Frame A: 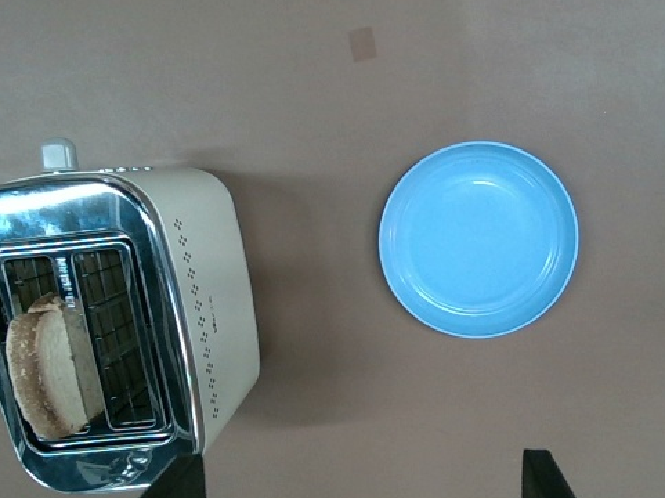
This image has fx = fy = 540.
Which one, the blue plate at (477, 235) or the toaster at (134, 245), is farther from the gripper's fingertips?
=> the blue plate
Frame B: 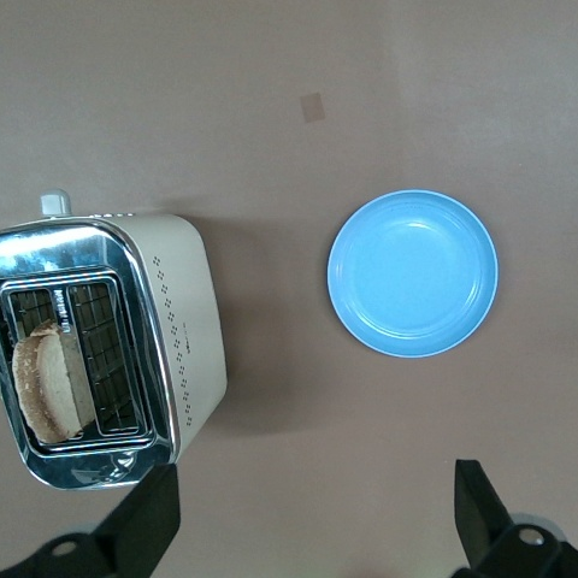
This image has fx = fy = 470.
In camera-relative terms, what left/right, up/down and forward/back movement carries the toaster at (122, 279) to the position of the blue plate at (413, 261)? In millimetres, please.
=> right: 269 mm, up: 26 mm and forward: 163 mm
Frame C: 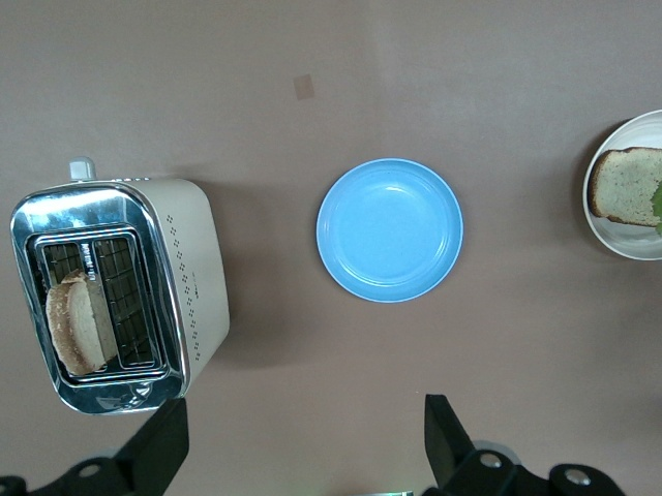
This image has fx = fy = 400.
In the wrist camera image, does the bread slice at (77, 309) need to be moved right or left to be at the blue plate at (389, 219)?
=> right
